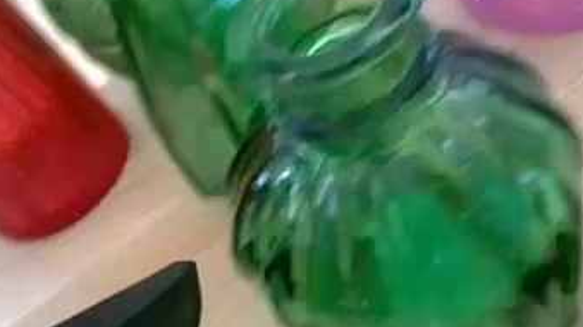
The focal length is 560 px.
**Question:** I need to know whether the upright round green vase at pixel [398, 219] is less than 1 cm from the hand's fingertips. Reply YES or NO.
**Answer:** NO

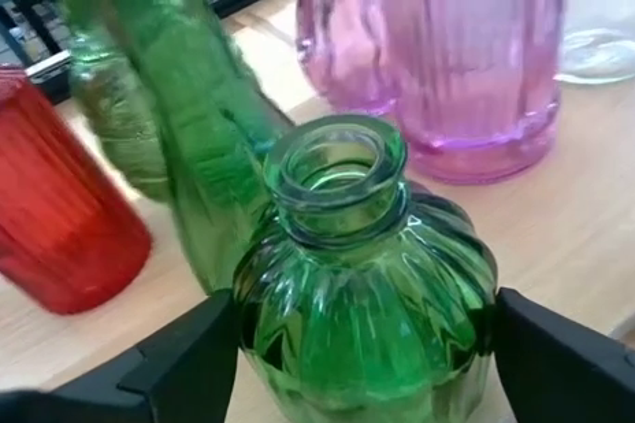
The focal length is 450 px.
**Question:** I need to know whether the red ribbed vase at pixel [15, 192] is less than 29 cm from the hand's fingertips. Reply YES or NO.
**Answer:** YES

